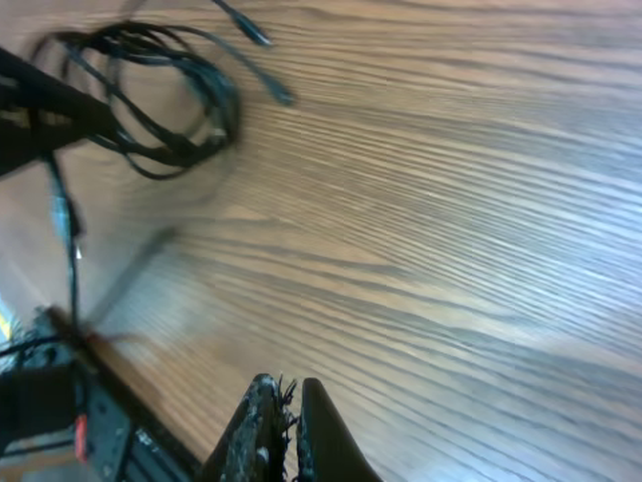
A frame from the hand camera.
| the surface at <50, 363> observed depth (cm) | 43 |
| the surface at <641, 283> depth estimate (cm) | 19 |
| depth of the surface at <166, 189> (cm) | 40 |
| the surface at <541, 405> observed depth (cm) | 21 |
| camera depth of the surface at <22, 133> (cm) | 23 |
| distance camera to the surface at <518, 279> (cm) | 22 |
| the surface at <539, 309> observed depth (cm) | 22 |
